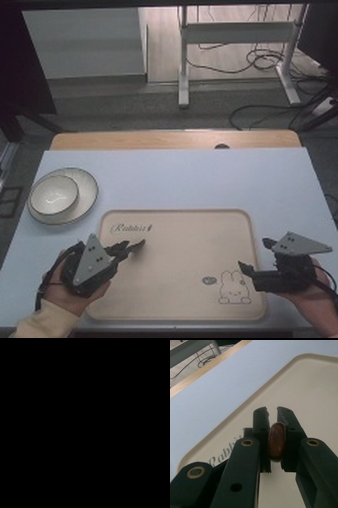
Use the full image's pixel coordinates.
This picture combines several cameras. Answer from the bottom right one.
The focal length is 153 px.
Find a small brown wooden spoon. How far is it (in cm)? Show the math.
Position in the image: (276, 439)
Endpoints: (275, 460), (278, 422)
Span in the image = √((278 − 275)² + (460 − 422)²) = 38 px
Physical span ≈ 2.2 cm
Distance = focal length × physical span ÷ span in the image = 153 × 2.2 ÷ 38 = 8.9 cm
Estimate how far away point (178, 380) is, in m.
1.935
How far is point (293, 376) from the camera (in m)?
0.334
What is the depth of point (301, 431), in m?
0.087
